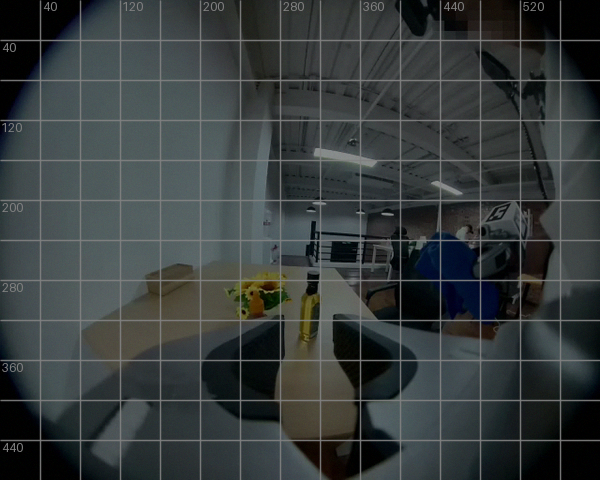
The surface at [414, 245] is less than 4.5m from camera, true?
yes
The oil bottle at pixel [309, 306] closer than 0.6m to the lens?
yes
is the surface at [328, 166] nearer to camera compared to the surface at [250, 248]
no
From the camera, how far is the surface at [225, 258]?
I'd estimate 1.30m.
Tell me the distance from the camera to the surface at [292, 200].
Looks like 5.05m.
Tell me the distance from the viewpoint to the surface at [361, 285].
Maybe 2.65m.
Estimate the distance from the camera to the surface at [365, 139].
It's roughly 2.32m from the lens.
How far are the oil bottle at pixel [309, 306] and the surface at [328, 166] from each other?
The distance is about 3.70m.
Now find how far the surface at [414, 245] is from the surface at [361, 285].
Straight line: 1.71m.
